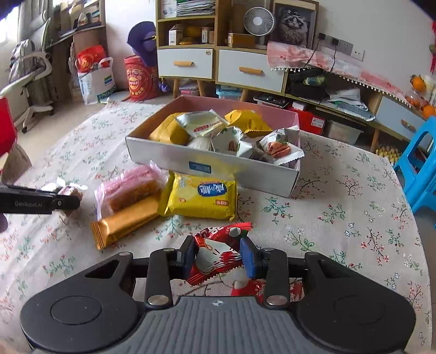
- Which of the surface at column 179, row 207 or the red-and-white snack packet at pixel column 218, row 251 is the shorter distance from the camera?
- The red-and-white snack packet at pixel column 218, row 251
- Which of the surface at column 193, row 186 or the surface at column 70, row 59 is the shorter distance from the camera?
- The surface at column 193, row 186
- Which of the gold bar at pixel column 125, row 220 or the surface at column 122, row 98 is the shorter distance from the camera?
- The gold bar at pixel column 125, row 220
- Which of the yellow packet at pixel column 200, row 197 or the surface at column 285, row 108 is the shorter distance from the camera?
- The yellow packet at pixel column 200, row 197
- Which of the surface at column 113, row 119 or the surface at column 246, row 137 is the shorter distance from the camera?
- The surface at column 246, row 137
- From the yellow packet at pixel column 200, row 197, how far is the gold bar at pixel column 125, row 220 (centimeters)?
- Approximately 9.2 cm
